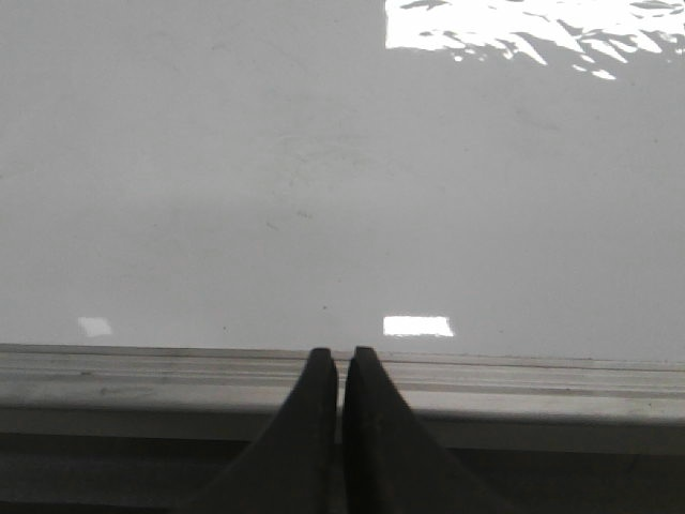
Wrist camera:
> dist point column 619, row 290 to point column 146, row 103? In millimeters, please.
188 millimeters
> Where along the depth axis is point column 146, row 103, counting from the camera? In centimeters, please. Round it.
20 centimeters
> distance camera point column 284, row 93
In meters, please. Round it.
0.20 meters
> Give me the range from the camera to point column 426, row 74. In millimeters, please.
199 millimeters
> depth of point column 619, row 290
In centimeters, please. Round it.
19 centimeters
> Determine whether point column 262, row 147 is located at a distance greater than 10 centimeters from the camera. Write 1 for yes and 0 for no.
1
